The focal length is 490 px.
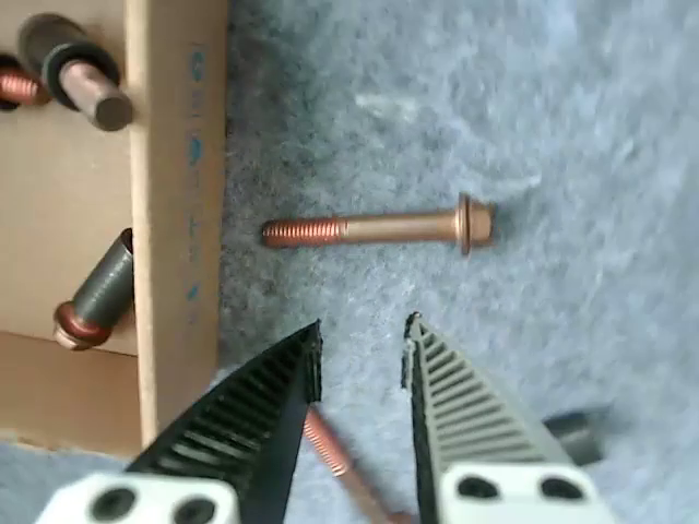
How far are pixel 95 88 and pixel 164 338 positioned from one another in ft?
0.22

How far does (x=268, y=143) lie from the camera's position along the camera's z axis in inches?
6.40

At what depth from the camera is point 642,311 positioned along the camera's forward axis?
16.5 cm

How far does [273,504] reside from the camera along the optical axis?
3.59 inches

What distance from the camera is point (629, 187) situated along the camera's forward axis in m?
0.15

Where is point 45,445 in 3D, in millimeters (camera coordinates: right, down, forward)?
(-93, 57, 151)

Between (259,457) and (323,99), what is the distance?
4.34 inches

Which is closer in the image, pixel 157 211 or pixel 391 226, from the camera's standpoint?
pixel 157 211

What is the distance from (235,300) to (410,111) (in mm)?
92

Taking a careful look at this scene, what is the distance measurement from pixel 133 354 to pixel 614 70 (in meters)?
0.19

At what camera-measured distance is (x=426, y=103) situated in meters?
0.15

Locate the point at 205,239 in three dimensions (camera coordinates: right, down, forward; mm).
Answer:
(-46, -7, 159)

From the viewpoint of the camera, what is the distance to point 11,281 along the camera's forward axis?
193 mm

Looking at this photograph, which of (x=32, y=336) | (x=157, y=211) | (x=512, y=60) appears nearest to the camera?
(x=157, y=211)

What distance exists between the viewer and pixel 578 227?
15.8 cm

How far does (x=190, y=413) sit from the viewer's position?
0.09 metres

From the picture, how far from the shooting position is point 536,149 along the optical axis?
0.499 ft

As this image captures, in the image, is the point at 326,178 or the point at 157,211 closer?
the point at 157,211

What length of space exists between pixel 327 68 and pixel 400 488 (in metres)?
0.16

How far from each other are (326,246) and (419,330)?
0.191 feet

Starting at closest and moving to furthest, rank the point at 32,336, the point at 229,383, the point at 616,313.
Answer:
the point at 229,383 < the point at 616,313 < the point at 32,336

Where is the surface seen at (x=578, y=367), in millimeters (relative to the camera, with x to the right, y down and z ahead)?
(81, 37, 175)

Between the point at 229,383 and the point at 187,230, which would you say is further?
the point at 187,230
